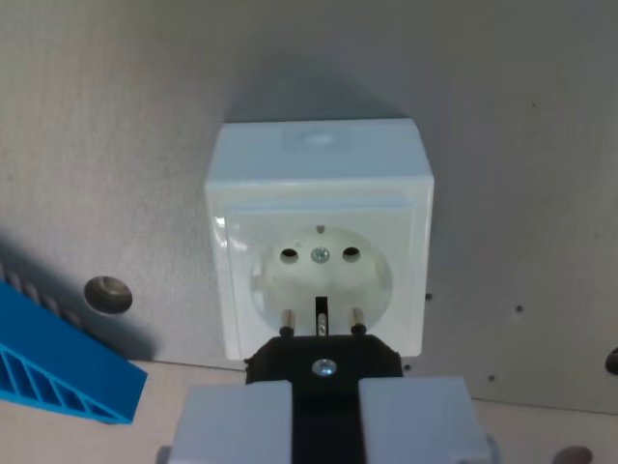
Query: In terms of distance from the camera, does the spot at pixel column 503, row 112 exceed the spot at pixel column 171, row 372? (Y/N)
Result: N.
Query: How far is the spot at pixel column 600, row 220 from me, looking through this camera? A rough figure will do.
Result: Depth: 211 millimetres.
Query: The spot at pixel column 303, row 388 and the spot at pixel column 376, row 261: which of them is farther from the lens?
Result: That would be the spot at pixel column 376, row 261.
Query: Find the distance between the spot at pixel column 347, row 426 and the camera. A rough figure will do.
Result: I'd estimate 105 millimetres.
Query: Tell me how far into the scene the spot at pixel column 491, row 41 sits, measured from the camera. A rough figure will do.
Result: 180 millimetres, roughly.
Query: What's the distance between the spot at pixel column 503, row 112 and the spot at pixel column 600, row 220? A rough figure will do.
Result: It comes to 57 millimetres.
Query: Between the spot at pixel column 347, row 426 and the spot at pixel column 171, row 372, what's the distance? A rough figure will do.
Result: That's roughly 159 millimetres.
